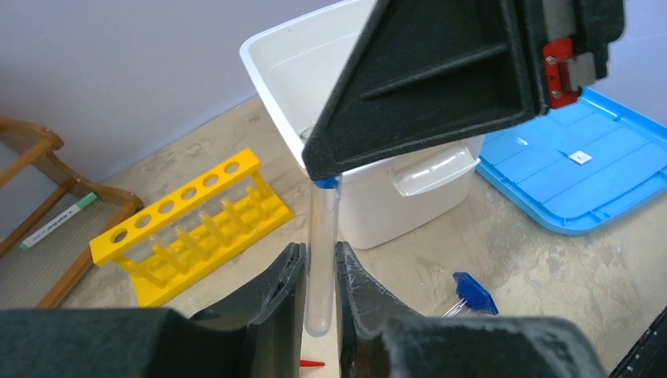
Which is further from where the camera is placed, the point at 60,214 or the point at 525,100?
the point at 60,214

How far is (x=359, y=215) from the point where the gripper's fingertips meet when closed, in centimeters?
22.4

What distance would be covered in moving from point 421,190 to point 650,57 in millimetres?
446

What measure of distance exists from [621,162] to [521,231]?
17.5 cm

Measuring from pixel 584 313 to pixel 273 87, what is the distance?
48.9cm

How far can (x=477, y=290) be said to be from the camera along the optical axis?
33.6 centimetres

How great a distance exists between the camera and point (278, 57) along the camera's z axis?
0.520 meters

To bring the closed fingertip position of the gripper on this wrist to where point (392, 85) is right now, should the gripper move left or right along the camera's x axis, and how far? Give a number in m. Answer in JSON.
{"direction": "right", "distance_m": 0.026}

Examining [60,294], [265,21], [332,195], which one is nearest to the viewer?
[332,195]

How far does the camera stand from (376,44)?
0.378ft

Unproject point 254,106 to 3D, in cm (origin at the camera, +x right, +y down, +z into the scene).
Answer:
(-17.2, -17.6, 69.5)

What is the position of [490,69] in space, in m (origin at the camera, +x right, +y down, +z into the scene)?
(0.050, -0.040, 0.111)

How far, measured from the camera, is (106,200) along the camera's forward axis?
0.563 m

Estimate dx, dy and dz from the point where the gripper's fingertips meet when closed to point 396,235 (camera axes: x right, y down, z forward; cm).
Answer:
(8.1, 3.0, 28.6)

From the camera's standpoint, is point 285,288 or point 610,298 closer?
point 285,288

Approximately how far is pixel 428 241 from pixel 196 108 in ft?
1.741

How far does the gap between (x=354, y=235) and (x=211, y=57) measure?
0.473m

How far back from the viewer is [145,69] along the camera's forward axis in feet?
1.945

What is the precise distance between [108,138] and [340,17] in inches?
18.49

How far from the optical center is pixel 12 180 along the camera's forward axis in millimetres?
550

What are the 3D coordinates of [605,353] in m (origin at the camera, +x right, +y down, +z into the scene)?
(0.260, 0.157, 0.326)

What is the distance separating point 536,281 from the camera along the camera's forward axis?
379 mm

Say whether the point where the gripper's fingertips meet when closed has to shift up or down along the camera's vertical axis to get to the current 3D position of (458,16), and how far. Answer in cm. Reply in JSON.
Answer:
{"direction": "up", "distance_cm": 8.0}

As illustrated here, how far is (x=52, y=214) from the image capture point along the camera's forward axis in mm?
568

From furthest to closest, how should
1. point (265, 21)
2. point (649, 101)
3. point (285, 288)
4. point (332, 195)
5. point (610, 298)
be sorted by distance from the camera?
point (265, 21)
point (649, 101)
point (610, 298)
point (332, 195)
point (285, 288)

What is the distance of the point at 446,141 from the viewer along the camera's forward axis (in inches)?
4.65

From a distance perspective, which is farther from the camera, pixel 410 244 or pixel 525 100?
pixel 410 244
